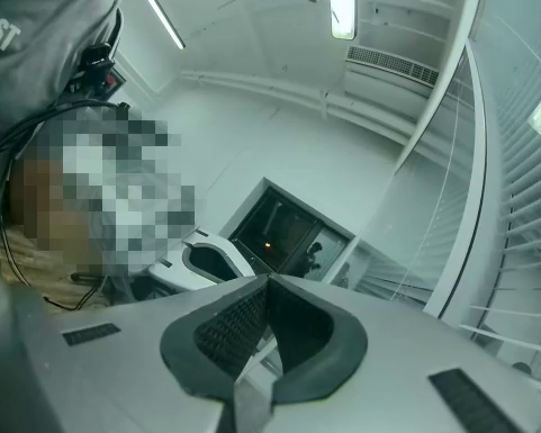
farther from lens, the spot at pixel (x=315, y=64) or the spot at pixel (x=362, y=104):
spot at pixel (x=315, y=64)
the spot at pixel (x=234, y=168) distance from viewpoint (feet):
7.2
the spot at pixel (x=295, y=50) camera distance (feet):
5.6
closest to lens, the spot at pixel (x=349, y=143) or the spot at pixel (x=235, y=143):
spot at pixel (x=349, y=143)
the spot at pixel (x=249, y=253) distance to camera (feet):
7.0
